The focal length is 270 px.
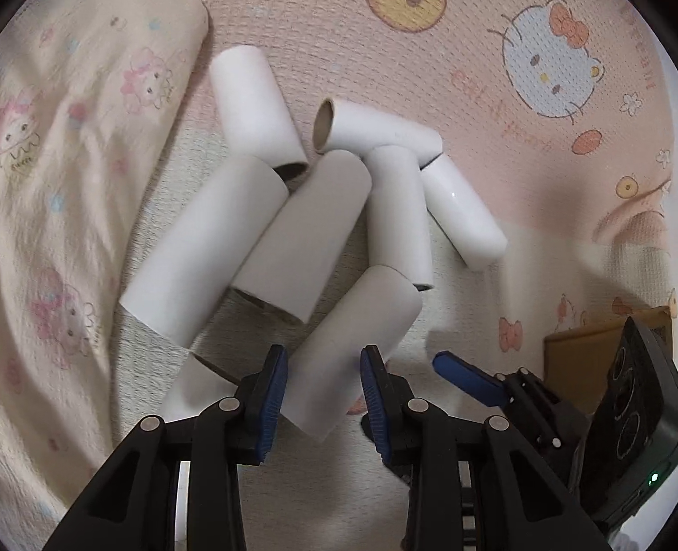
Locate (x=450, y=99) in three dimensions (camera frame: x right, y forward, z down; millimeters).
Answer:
(109, 209, -171)

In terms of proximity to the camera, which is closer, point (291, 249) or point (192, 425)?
point (192, 425)

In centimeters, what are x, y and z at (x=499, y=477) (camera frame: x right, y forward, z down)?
(4.0, 4.5, 4.9)

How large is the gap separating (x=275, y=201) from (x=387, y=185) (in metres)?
0.08

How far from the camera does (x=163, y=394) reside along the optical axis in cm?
11.7

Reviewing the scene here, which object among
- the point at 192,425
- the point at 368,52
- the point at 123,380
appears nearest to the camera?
the point at 192,425

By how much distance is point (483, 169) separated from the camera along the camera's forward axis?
279mm

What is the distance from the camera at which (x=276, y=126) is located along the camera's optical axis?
13.8cm

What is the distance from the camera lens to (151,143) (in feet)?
0.40

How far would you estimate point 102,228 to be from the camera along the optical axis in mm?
98

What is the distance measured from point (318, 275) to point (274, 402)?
70 millimetres

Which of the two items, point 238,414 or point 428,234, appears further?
point 428,234

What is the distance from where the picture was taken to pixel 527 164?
29.1cm

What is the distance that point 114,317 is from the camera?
11.3cm

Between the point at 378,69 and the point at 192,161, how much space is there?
15.9cm

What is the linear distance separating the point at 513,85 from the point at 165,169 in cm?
33.5

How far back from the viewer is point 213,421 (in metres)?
0.07

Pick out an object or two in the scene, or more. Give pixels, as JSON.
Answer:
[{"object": "pink cartoon-print mat", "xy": [512, 54]}, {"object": "cream printed blanket", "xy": [59, 188]}]
